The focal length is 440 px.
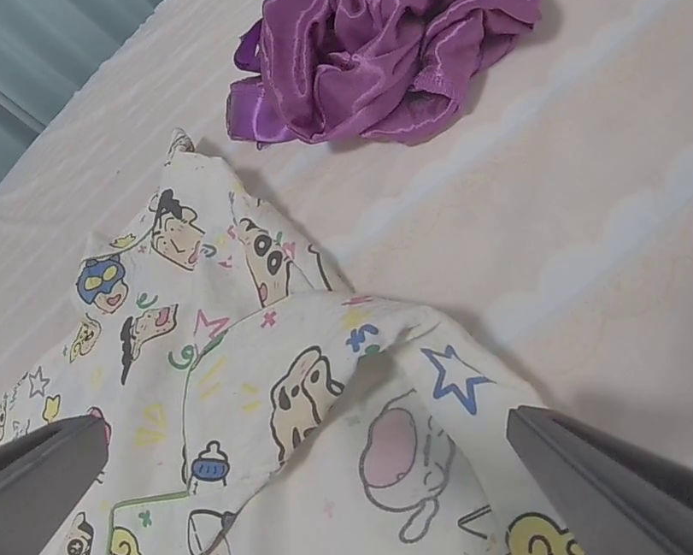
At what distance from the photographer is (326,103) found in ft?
0.717

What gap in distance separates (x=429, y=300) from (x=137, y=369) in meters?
0.165

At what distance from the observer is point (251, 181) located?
0.278 meters

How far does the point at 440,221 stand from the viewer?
0.609 feet

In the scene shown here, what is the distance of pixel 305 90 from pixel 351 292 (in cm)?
11.3

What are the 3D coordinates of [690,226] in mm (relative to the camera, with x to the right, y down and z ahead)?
(114, -12, 127)

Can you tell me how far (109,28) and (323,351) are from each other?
59.22 inches

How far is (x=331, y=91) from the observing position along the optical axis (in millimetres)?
212

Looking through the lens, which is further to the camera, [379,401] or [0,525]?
[379,401]

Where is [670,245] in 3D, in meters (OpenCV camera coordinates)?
(0.106, -0.007, 0.129)

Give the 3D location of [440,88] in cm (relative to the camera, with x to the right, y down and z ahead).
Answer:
(4.5, -8.5, 19.1)

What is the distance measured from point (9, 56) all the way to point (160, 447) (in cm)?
158.1

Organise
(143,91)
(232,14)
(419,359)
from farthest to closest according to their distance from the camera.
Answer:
1. (143,91)
2. (232,14)
3. (419,359)

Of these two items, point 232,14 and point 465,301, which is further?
point 232,14

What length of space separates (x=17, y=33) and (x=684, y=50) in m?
1.668

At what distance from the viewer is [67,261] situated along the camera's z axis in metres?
0.414

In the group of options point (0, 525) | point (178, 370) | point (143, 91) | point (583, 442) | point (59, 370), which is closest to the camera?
point (0, 525)

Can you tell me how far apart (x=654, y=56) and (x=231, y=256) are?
0.225 metres

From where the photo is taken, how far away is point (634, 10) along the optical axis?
169mm

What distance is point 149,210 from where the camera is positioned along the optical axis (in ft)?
1.123

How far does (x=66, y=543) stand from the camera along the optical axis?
8.13 inches

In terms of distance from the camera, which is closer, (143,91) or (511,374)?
(511,374)

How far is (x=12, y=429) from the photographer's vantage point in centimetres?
30.9
